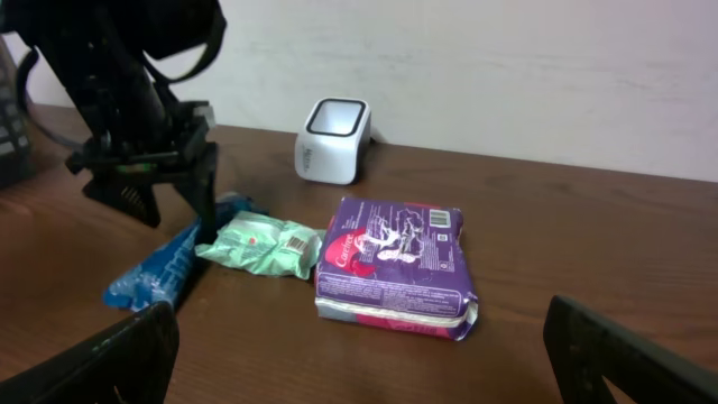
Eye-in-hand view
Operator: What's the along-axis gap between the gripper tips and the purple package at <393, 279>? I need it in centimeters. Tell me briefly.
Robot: 15.0 cm more.
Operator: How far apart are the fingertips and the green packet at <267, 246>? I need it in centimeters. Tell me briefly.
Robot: That's about 25.7 cm.
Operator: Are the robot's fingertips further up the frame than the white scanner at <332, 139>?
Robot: No.
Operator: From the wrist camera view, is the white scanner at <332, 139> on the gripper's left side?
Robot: Yes.
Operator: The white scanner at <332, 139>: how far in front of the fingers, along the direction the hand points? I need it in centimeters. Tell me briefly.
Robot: Looks like 39.5 cm.
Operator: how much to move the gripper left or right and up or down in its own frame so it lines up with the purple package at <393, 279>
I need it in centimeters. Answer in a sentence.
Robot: The gripper should go 2.7 cm to the right and 9.5 cm down.
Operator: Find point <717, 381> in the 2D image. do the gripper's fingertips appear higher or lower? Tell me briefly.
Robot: The gripper's fingertips are higher in the 2D image.
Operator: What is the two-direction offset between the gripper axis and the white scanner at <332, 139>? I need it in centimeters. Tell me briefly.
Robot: It's 3.3 cm to the left and 5.5 cm down.
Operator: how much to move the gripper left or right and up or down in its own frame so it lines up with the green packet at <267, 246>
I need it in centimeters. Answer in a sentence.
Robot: It's 8.3 cm to the left and 10.8 cm down in the gripper's frame.
